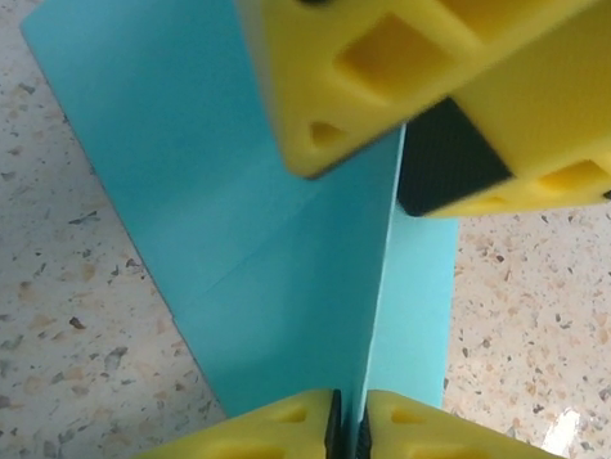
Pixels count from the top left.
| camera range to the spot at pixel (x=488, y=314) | 5 inches |
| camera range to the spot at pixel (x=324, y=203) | 5 inches |
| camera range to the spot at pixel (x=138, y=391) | 4 inches |
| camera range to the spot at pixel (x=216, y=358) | 5 inches |
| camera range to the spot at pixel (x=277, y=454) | 3 inches |
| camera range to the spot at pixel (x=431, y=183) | 3 inches |
